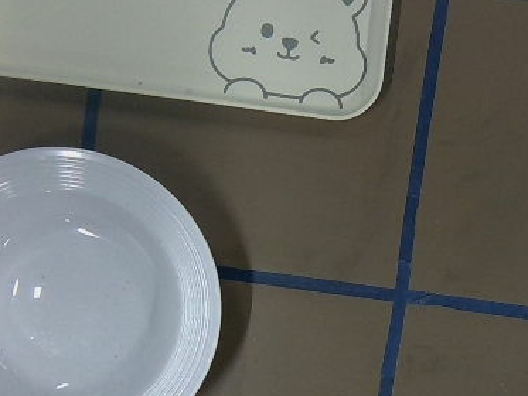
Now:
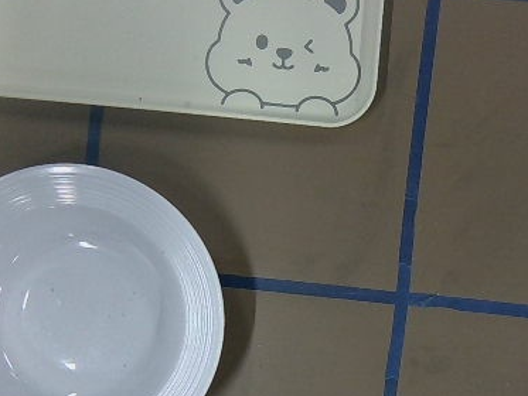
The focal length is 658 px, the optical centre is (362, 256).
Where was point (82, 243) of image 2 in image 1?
[76, 230]
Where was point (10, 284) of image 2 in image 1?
[0, 270]
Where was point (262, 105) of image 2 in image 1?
[265, 95]
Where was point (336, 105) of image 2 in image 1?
[340, 98]
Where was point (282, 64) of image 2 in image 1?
[287, 54]
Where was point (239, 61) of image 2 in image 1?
[244, 49]
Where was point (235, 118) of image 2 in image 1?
[237, 107]
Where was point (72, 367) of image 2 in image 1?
[62, 356]
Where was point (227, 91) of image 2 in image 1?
[229, 79]
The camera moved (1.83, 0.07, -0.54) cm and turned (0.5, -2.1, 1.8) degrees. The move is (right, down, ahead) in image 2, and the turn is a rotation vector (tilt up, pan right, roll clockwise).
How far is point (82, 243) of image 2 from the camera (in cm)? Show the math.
Match in image 1: (76, 230)
Lens distortion: small
Without the rotation = (76, 230) rotated by (-0.5, 2.1, -1.8) degrees = (104, 245)
Shift in x = 104 − 82 = 22 px
Pixels from centre = 104 − 362 = -258 px
Depth = (focal length × move right − pixels from centre × move ahead) / shift = (658 × 1.83 − (-258) × (-0.54)) / 22 = (1204.14 − 139.32) / 22 = 1064.82 / 22 = 48.4 cm
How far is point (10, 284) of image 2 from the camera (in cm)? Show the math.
Match in image 1: (0, 270)
Lens distortion: small
Without the rotation = (0, 270) rotated by (-0.5, 2.1, -1.8) degrees = (31, 286)
Shift in x = 31 − 10 = 21 px
Pixels from centre = 31 − 362 = -331 px
Depth = (focal length × move right − pixels from centre × move ahead) / shift = (658 × 1.83 − (-331) × (-0.54)) / 21 = (1204.14 − 178.74) / 21 = 1025.4 / 21 = 48.8 cm
